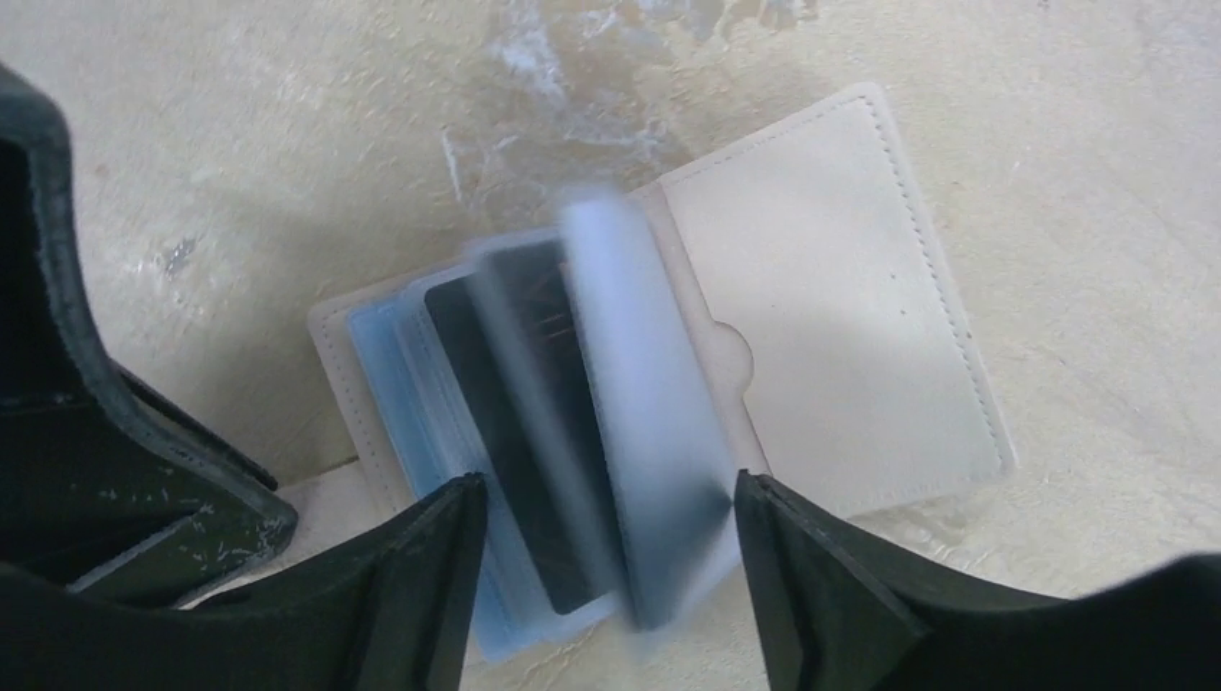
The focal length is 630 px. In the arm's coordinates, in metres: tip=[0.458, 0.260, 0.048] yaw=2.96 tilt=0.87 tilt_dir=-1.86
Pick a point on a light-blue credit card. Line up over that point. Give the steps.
Light-blue credit card: at (647, 459)
Going straight down, the gripper lands at: (611, 506)
Gap right in the image: about 0.006 m
Gap up in the image: about 0.011 m
Image right, in the arm's axes = (cos(yaw), sin(yaw)) = (cos(2.96), sin(2.96)) = (-0.984, 0.181)
Image up, in the arm's axes = (-sin(yaw), cos(yaw)) = (-0.181, -0.984)
Move = gap right * image right + gap up * image up = 0.006 * (-0.984, 0.181) + 0.011 * (-0.181, -0.984) = (-0.008, -0.010) m
New position = tip + move = (0.458, 0.260) + (-0.008, -0.010) = (0.450, 0.250) m
Length of the move = sqrt((-0.008)^2 + (-0.010)^2) = 0.013 m
Lined up already (within 0.02 m)? 0.013 < 0.02, so yes
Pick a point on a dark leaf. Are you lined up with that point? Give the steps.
Dark leaf: at (520, 432)
Going straight down, the gripper lands at: (611, 506)
Gap right in the image: about -0.021 m
Gap up in the image: about 0.017 m
Image right, in the arm's axes = (cos(yaw), sin(yaw)) = (cos(2.96), sin(2.96)) = (-0.984, 0.181)
Image up, in the arm's axes = (-sin(yaw), cos(yaw)) = (-0.181, -0.984)
Move = gap right * image right + gap up * image up = -0.021 * (-0.984, 0.181) + 0.017 * (-0.181, -0.984) = (0.018, -0.021) m
New position = tip + move = (0.458, 0.260) + (0.018, -0.021) = (0.476, 0.239) m
Length of the move = sqrt(0.018^2 + (-0.021)^2) = 0.028 m
Lined up (within 0.02 m)? 0.028 >= 0.02, so no
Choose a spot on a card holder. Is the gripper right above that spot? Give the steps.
Card holder: at (837, 333)
Going straight down, the gripper lands at: (611, 506)
Gap right in the image: about 0.072 m
Gap up in the image: about 0.047 m
Image right, in the arm's axes = (cos(yaw), sin(yaw)) = (cos(2.96), sin(2.96)) = (-0.984, 0.181)
Image up, in the arm's axes = (-sin(yaw), cos(yaw)) = (-0.181, -0.984)
Move = gap right * image right + gap up * image up = 0.072 * (-0.984, 0.181) + 0.047 * (-0.181, -0.984) = (-0.079, -0.033) m
New position = tip + move = (0.458, 0.260) + (-0.079, -0.033) = (0.379, 0.227) m
Length of the move = sqrt((-0.079)^2 + (-0.033)^2) = 0.086 m
Lined up (within 0.02 m)? 0.086 >= 0.02, so no
